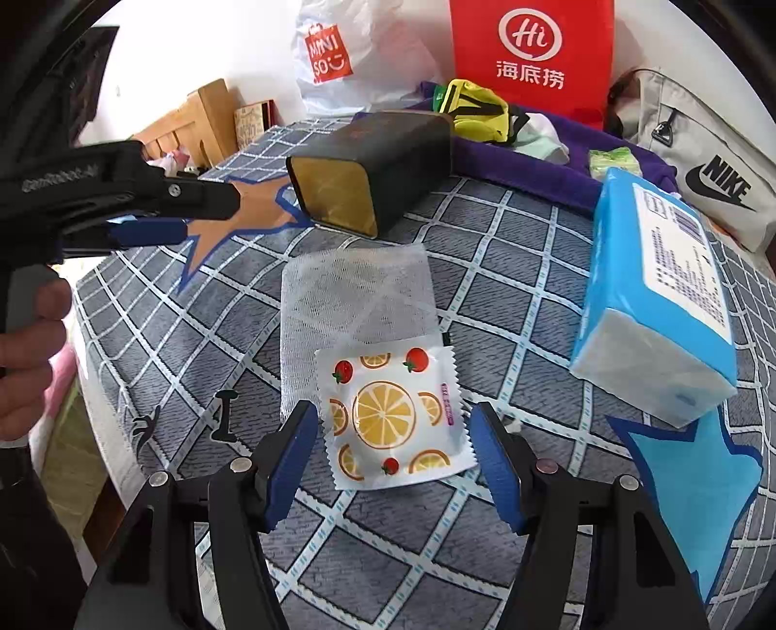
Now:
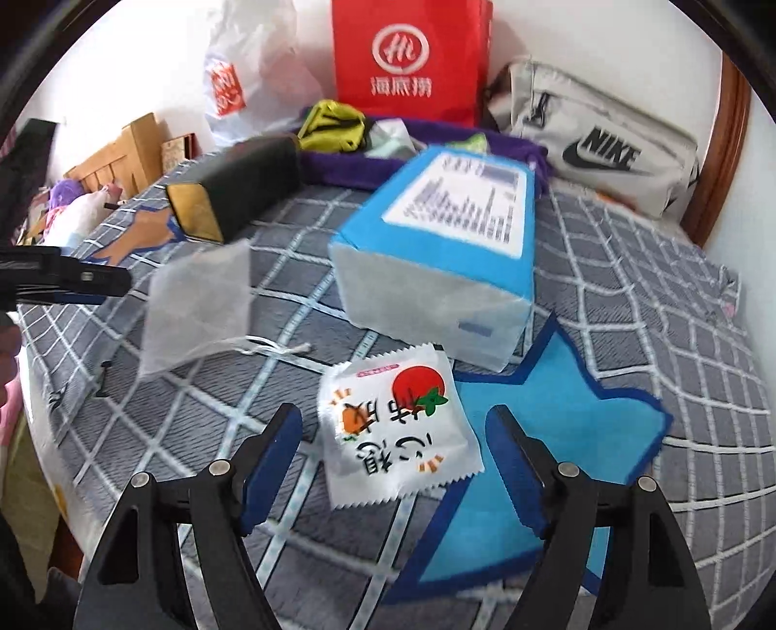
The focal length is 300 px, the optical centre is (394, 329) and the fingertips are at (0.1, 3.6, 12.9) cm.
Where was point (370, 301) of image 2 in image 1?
[612, 361]
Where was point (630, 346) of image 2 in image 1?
[750, 404]
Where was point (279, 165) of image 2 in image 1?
[438, 152]
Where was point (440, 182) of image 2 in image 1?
[660, 235]
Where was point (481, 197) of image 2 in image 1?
[692, 261]
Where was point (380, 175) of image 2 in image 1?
[547, 182]
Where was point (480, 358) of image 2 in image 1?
[671, 418]
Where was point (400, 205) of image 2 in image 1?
[650, 266]
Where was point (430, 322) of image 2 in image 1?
[651, 386]
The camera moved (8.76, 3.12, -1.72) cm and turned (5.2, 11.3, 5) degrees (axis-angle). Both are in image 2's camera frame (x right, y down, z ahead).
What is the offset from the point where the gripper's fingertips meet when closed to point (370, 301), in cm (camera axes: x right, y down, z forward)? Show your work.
Match in image 1: (612, 361)
Lens distortion: too large to triangulate
Depth by eye ≈ 14.0 cm
Right of the camera = (x − centre x) × depth ÷ focal length = (370 − 394) × 14.0 ÷ 300 = -1.1 cm
Down from the camera = (y − centre y) × depth ÷ focal length = (301 − 329) × 14.0 ÷ 300 = -1.3 cm
Offset = (right, down, depth) − fingertips = (-1.1, -1.3, 14.0) − (0.1, 3.6, 12.9) = (-1.2, -4.9, 1.1) cm
Between the fingers? no
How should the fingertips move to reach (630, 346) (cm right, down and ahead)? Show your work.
Match in image 1: (750, 404)
Lens distortion: too large to triangulate
Depth by eye ≈ 14.4 cm
Right of the camera ≈ 14.7 cm
Down from the camera ≈ 1.0 cm
Offset = (right, down, depth) − fingertips = (14.7, 1.0, 14.4) − (0.1, 3.6, 12.9) = (14.6, -2.6, 1.5) cm
Between the fingers? no
